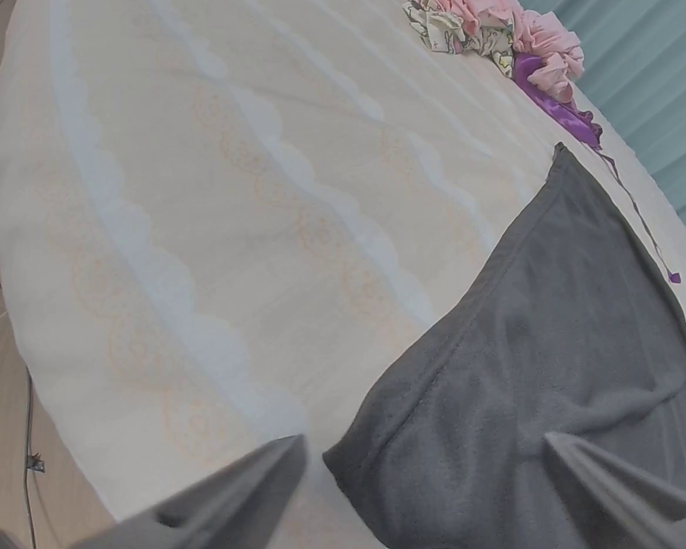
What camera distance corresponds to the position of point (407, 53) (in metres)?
0.26

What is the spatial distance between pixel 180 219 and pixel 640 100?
5.562ft

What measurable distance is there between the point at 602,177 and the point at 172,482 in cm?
56.3

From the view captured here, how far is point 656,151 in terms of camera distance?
2.829ft

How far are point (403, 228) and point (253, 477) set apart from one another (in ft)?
0.39

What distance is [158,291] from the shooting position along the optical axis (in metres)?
0.10

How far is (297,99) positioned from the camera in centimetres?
16.5

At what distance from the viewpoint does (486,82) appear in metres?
0.31

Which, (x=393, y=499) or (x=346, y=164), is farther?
(x=346, y=164)

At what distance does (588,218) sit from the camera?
22.5cm

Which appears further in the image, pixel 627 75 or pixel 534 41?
pixel 627 75

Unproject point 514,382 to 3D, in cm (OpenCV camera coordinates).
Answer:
(7.8, 5.1, 12.2)

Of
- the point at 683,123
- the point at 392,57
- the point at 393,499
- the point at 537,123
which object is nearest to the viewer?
the point at 393,499

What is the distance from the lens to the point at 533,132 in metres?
0.29

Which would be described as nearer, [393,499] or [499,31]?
[393,499]

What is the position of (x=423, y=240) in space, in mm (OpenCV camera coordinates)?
(40, -17, 148)

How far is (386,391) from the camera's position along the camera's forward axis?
0.10 meters

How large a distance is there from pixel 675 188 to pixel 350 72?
167.3 cm

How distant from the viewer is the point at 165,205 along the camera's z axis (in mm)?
112

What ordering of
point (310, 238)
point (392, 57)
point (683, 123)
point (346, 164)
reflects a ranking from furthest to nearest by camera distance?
point (683, 123), point (392, 57), point (346, 164), point (310, 238)

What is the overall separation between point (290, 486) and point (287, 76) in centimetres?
20.6

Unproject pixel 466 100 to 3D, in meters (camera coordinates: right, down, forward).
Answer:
(0.112, -0.173, 0.258)
